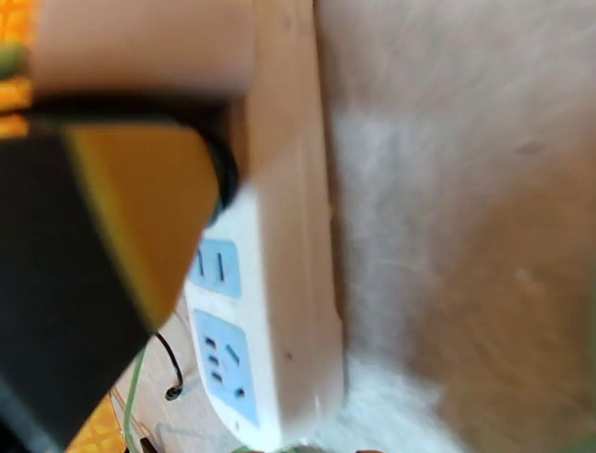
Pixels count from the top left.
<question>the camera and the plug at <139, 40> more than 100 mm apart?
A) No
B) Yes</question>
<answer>A</answer>
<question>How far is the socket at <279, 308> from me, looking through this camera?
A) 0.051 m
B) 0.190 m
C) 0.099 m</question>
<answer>C</answer>
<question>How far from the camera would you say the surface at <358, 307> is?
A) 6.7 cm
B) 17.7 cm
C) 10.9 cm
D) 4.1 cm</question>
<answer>C</answer>
